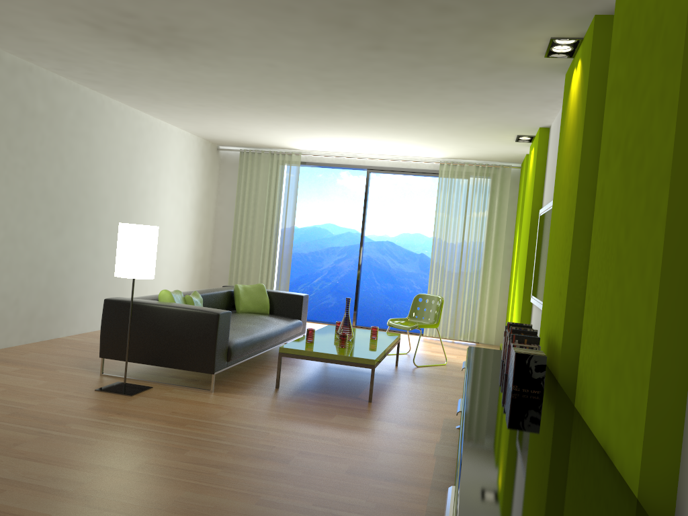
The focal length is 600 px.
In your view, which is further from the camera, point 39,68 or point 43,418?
point 39,68

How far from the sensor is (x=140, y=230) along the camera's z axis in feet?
14.2

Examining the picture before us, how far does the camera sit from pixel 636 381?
1.84 meters

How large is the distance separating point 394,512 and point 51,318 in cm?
462

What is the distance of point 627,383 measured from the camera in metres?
1.93

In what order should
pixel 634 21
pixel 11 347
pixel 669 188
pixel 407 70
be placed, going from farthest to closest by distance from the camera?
pixel 11 347
pixel 407 70
pixel 634 21
pixel 669 188

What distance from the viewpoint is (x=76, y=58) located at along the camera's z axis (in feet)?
17.0

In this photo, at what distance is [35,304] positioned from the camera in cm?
582

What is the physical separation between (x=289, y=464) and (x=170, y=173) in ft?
18.7

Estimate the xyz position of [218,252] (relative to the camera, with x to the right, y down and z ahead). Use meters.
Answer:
(-2.02, -0.08, 9.59)

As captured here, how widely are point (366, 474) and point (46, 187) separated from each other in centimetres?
439

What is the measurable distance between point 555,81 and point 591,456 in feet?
10.9

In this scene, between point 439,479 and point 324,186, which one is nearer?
point 439,479

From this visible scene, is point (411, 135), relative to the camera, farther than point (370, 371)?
Yes

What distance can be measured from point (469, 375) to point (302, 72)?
2957mm

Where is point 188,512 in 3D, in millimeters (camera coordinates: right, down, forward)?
(-682, 1115, 2611)

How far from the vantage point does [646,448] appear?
171 cm

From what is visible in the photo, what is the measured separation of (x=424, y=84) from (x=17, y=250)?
4.00m

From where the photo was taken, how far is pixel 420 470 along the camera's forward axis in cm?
337

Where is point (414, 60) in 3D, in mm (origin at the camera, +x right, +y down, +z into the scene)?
(521, -1455, 4380)

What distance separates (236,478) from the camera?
302 centimetres

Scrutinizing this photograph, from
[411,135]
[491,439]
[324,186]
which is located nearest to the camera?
[491,439]

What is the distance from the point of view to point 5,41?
487 cm
